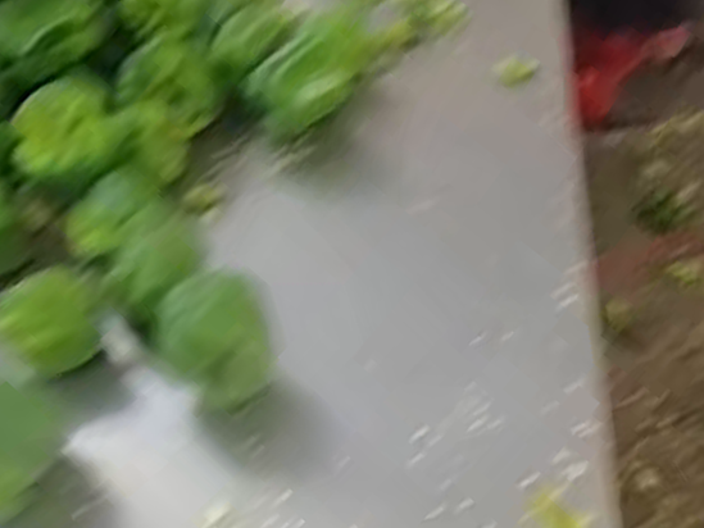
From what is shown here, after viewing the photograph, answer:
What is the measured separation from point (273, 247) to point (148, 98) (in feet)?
0.70

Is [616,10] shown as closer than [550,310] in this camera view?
No

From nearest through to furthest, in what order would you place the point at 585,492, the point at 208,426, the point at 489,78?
the point at 585,492 < the point at 208,426 < the point at 489,78

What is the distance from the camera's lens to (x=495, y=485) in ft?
2.20

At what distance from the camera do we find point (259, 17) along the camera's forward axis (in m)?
1.08

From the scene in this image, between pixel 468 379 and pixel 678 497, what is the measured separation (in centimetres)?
44.0

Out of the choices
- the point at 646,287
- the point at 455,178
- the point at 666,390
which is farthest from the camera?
the point at 646,287

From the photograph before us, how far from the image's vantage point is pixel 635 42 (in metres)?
1.62

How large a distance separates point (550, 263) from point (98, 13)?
53.3 cm

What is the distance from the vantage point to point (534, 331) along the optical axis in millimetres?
771

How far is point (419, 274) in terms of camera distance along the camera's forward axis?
0.83 meters

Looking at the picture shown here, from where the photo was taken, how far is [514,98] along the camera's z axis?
0.99m

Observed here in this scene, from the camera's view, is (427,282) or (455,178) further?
(455,178)

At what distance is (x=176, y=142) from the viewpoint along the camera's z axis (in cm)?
96.5

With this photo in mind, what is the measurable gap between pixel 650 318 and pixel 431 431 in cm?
63.5

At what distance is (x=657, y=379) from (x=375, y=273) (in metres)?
0.49

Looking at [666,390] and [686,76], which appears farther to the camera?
[686,76]

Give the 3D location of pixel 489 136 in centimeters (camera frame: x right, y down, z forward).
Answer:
(13.0, -12.0, 94.9)

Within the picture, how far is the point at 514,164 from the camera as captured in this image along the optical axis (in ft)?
3.00

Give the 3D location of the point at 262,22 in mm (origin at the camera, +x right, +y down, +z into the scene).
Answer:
(-96, -258, 1069)

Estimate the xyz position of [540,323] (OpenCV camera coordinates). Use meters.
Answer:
(0.145, 0.046, 0.775)

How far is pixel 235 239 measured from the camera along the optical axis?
2.842ft

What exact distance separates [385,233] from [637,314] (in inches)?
19.81
